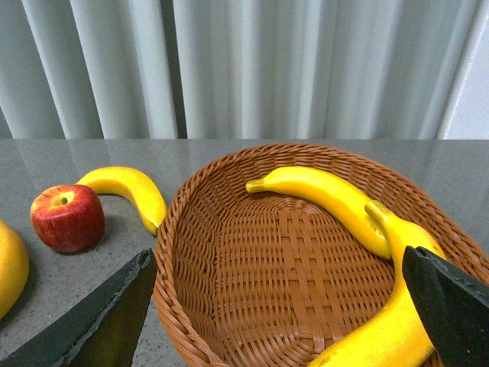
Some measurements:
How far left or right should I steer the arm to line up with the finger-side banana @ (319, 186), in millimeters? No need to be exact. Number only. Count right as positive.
81
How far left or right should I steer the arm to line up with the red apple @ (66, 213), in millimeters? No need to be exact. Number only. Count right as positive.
-189
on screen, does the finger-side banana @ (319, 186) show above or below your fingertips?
above
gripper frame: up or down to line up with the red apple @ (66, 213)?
down
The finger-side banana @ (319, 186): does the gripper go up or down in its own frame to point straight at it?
down
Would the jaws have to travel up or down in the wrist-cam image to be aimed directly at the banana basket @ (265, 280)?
down
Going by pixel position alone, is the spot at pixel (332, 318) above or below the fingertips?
below
